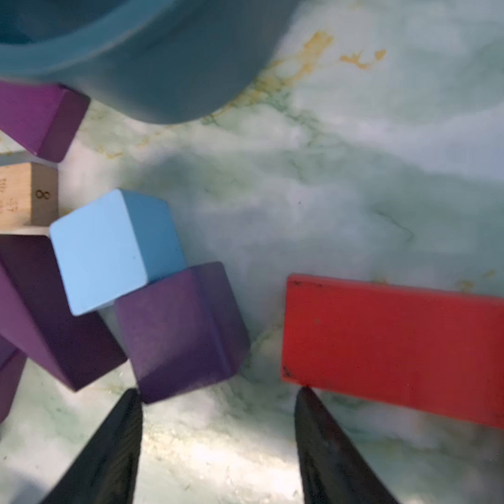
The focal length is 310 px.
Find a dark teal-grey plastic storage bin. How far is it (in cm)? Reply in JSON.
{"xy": [156, 32], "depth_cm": 5.9}
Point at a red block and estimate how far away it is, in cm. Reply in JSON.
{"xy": [433, 351], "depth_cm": 8.5}
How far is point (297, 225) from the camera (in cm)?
11.1
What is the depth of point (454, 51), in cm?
10.1
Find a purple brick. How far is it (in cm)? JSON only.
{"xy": [16, 297], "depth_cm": 10.8}
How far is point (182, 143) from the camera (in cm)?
12.6
